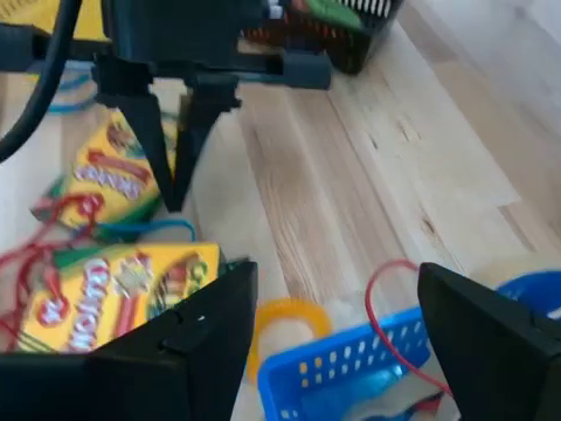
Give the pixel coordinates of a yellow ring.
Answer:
[291,316]

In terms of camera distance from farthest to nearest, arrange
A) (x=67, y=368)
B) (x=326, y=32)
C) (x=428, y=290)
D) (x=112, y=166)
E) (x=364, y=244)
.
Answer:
(x=326, y=32) → (x=112, y=166) → (x=364, y=244) → (x=428, y=290) → (x=67, y=368)

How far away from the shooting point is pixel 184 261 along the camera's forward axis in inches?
8.39

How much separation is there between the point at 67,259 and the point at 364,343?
16.7cm

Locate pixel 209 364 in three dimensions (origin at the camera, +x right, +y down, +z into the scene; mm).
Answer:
(-13, 28, 69)

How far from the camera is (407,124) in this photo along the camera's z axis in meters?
0.298

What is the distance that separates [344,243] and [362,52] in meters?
0.157

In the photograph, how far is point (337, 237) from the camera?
0.248 metres

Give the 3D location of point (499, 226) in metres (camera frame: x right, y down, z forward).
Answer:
(0.149, 0.011, 0.248)

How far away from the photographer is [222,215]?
0.854 ft

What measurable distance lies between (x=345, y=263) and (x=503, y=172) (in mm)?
142

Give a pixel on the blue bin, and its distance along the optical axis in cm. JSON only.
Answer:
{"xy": [371, 358], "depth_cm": 19.0}

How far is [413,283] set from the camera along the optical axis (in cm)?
23.0

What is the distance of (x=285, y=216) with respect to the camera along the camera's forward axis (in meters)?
0.258

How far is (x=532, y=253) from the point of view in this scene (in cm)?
23.7

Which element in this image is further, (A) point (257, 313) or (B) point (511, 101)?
(B) point (511, 101)

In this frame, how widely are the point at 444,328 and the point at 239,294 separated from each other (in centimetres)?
4.9

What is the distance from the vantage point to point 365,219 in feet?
0.835

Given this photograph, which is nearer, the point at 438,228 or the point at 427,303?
the point at 427,303
